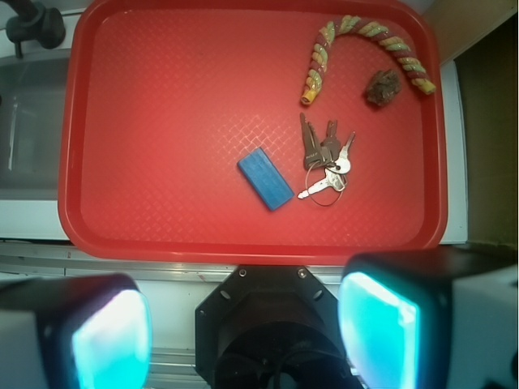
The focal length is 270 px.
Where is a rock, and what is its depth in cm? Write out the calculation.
Location: (383, 87)
Edge pixels: (372, 78), (394, 97)
Apparent size = sqrt((394 - 372)^2 + (97 - 78)^2) = 29 px
Physical size: about 3.1 cm
Distance = focal length * physical size / apparent size = 270 * 3.1 / 29 = 28.9 cm
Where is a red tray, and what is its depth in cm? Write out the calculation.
Location: (161, 227)
Edge pixels: (63, 132), (443, 132)
Apparent size = 443 - 63 = 380 px
Physical size: about 41.6 cm
Distance = focal length * physical size / apparent size = 270 * 41.6 / 380 = 29.6 cm
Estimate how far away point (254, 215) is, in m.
0.29
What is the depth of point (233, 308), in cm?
25.9
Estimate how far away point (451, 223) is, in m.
0.29
